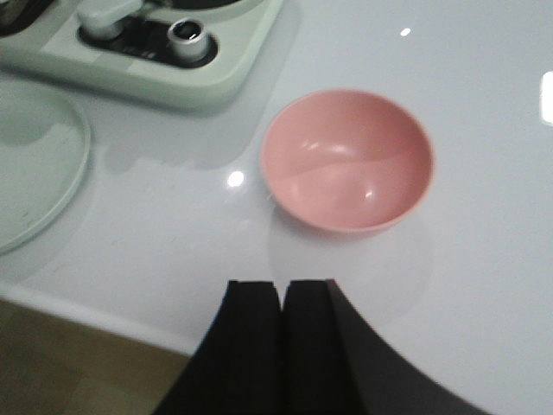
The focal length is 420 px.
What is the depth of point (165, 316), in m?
0.322
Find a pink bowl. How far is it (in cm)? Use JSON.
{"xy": [348, 162], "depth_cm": 36.9}
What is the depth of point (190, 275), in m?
0.339
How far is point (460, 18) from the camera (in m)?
0.500
